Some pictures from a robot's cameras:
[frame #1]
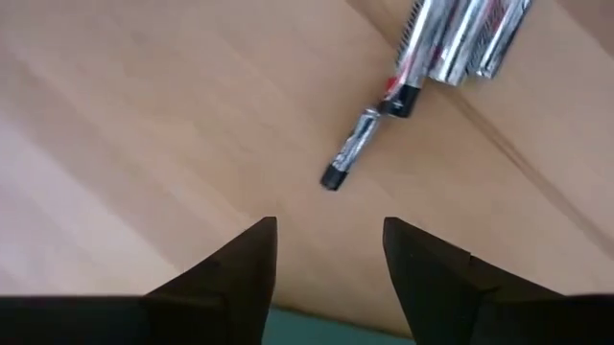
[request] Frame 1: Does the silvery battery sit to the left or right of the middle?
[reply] right
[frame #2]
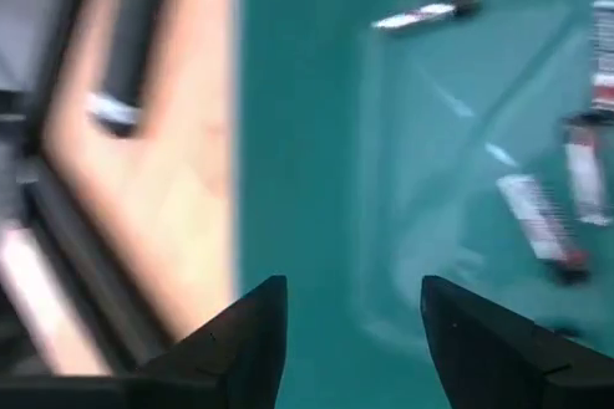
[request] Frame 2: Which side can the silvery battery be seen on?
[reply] right
